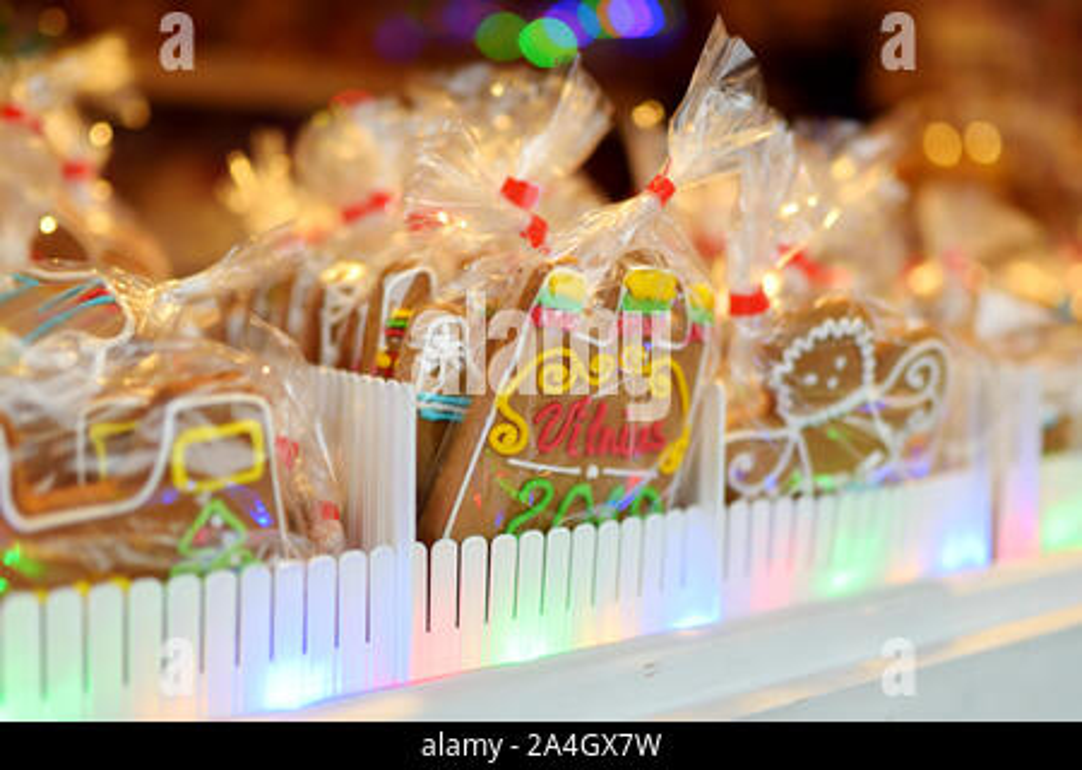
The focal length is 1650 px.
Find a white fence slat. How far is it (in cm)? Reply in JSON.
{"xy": [256, 638], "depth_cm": 58.2}
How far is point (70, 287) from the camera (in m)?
0.62
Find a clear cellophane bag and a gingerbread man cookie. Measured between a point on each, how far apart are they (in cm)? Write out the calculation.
Clear cellophane bag: at (585, 345), depth ~ 65.4 cm
Gingerbread man cookie: at (837, 403), depth ~ 73.5 cm
Difference across the image ~ 11.7 cm
Depth difference = 73.5 - 65.4 = 8.1 cm
Straight-line distance = sqrt(difference across the image**2 + depth difference**2) = sqrt(11.7**2 + 8.1**2) = 14.2 cm
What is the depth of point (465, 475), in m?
0.63
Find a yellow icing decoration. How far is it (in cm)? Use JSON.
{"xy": [220, 436], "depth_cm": 57.8}
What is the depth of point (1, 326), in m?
0.57
